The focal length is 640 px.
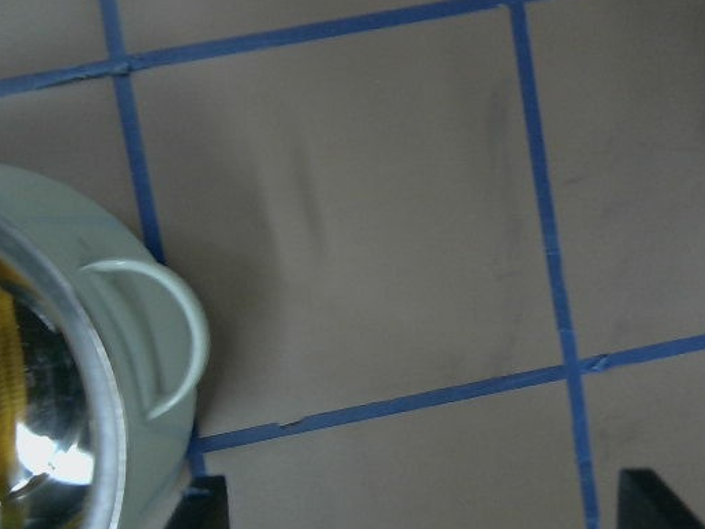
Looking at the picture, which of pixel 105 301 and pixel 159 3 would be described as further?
pixel 159 3

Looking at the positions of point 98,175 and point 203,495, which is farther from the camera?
point 98,175

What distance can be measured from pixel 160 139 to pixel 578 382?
303 millimetres

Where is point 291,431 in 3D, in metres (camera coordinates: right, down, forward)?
(-0.038, 0.106, 0.407)

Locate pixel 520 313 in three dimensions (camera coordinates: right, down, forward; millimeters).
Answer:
(107, 31, 406)

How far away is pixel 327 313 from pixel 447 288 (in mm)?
77

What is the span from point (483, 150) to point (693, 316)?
6.88 inches

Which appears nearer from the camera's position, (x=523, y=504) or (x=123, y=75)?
(x=123, y=75)

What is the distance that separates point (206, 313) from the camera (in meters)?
0.40

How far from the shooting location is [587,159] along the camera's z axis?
0.40 m

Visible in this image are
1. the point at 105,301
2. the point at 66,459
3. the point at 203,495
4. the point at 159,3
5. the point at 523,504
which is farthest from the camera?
the point at 523,504

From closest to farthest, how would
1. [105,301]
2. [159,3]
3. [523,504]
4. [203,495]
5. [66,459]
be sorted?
[203,495] < [105,301] < [66,459] < [159,3] < [523,504]

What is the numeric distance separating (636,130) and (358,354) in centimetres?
22.5

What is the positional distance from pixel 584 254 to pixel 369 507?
0.700 ft

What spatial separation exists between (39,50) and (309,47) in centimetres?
15.9

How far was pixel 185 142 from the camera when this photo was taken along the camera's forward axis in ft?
1.27

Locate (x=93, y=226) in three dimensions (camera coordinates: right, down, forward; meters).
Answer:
(-0.127, -0.019, 0.317)

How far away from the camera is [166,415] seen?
0.30 meters

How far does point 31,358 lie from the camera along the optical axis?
35.0 cm

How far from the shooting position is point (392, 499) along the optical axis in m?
0.41

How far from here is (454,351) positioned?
407 millimetres

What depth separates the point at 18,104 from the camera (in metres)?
0.38

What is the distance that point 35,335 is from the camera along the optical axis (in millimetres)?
350
